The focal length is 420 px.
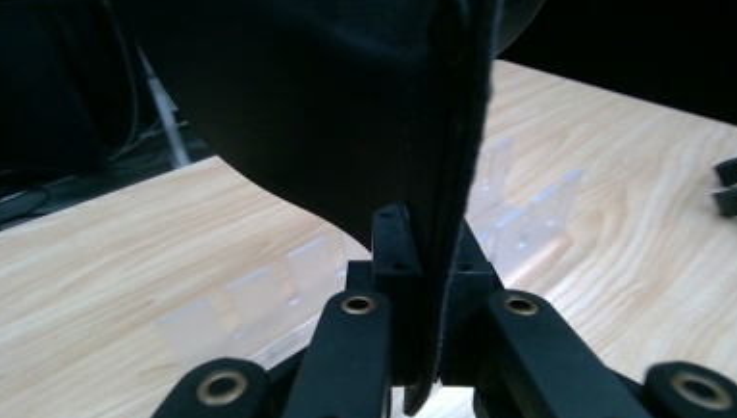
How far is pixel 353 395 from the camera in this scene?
0.178 ft

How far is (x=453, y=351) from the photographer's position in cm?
8.5

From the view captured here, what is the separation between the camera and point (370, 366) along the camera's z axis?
2.33 inches

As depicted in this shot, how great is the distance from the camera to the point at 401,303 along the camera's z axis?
8.2cm

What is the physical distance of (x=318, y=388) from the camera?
55 millimetres

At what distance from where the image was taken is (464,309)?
0.081 meters

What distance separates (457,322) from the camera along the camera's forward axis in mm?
82

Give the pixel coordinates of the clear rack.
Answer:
(532, 210)

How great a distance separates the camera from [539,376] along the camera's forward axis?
5.7cm
